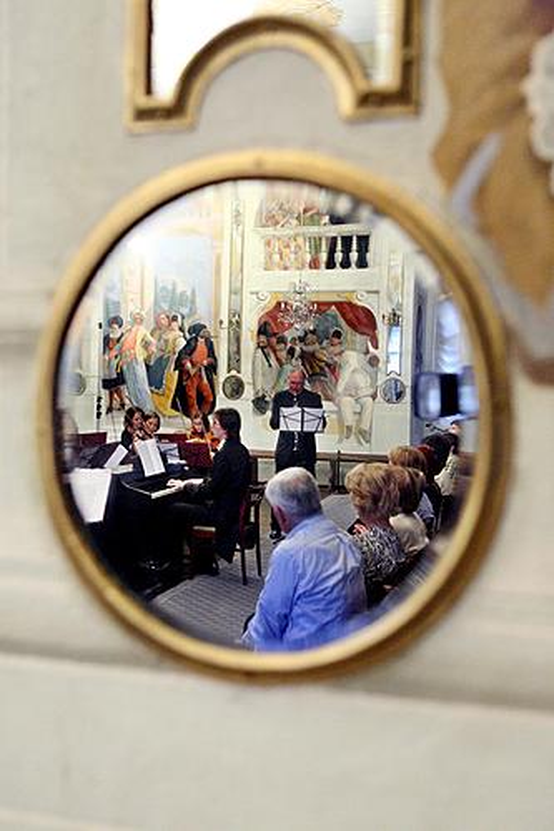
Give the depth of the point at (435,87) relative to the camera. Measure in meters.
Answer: approximately 0.856 meters
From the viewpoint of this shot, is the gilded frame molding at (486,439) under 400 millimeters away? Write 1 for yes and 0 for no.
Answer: 0
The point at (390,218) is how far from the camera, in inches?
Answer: approximately 34.0 inches
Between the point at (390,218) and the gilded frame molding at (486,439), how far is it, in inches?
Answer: approximately 6.1 inches
